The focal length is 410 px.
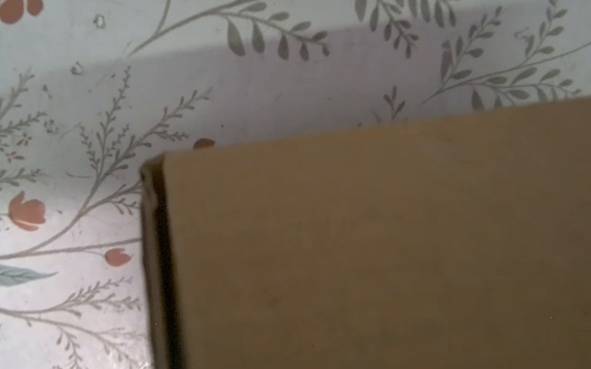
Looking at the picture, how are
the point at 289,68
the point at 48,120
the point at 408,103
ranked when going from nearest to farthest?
the point at 48,120, the point at 289,68, the point at 408,103

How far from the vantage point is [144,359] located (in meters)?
0.136

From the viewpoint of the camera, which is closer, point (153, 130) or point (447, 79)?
point (153, 130)

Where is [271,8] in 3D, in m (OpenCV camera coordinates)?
(-0.008, -0.050, 0.127)

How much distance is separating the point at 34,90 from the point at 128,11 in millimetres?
35

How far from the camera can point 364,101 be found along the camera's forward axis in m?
0.147

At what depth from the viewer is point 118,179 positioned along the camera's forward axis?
119mm

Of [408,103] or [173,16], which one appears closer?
[173,16]

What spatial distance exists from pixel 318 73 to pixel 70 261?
98 mm

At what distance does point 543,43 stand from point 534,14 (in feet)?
0.034

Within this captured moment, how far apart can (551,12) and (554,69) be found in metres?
0.019

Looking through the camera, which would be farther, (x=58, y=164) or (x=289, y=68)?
(x=289, y=68)

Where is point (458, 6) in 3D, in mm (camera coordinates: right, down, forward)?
(51, -55, 153)

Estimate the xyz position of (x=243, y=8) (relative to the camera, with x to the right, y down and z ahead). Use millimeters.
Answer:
(-16, -50, 123)

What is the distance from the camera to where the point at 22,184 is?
107mm

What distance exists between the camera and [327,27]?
13.6 centimetres

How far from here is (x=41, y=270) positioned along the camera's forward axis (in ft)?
0.378

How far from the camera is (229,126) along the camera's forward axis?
0.426 ft

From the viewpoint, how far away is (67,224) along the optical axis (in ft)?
0.379

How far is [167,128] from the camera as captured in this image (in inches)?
4.79

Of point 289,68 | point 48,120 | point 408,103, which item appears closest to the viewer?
point 48,120
